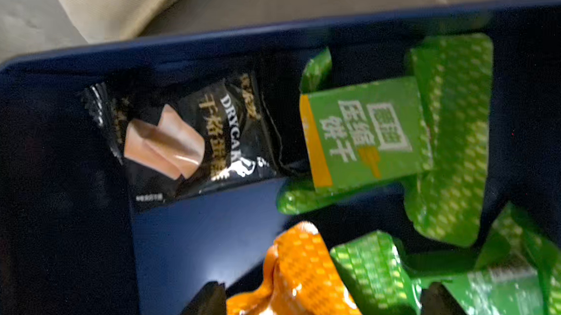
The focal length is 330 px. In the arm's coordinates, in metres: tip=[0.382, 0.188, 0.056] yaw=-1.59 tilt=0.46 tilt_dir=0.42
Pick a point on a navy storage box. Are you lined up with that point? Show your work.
Navy storage box: pixel (126, 270)
Where the gripper would land: (332, 248)
Offset right in the picture ≈ -0.100 m
Offset up in the picture ≈ -0.025 m
Picture right, in the arm's axes = (cos(yaw), sin(yaw)) = (cos(-1.59), sin(-1.59)) = (-0.019, -1.000)
Picture up, in the arm's axes = (-sin(yaw), cos(yaw)) = (1.000, -0.019)
Move = offset right * picture right + offset up * picture up = -0.100 * (-0.019, -1.000) + (-0.025) * (1.000, -0.019) = (-0.023, 0.100) m
Target = tip + move = (0.382, 0.188) + (-0.023, 0.100) = (0.359, 0.288) m
Length of the move = sqrt((-0.023)^2 + 0.100^2) = 0.103 m
Lined up (within 0.02 m)? 0.103 >= 0.02, so no
